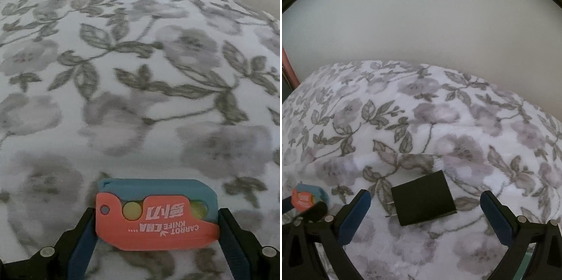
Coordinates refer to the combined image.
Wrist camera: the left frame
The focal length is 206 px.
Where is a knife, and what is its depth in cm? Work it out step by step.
Location: (157, 216)
Edges: (157, 179), (157, 250)
Size in the image = 250 − 179 = 71 px
Actual size ≈ 4.0 cm
Depth = focal length × actual size ÷ size in the image = 206 × 4.0 ÷ 71 = 11.6 cm
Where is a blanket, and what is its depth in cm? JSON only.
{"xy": [123, 89], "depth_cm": 15.8}
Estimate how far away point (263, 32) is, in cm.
21.4
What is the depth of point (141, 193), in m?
0.112
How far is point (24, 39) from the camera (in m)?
0.174
